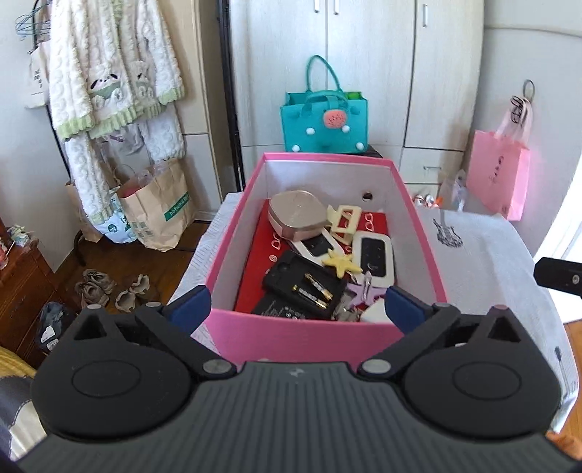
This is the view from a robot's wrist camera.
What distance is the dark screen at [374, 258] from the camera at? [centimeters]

about 36.0 centimeters

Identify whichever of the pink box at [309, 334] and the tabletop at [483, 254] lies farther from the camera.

the tabletop

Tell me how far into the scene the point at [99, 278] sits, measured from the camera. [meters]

about 1.087 meters

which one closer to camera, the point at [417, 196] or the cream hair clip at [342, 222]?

the cream hair clip at [342, 222]

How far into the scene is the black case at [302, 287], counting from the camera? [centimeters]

about 31.1 centimeters

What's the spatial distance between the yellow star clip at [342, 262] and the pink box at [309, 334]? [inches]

about 6.0 inches

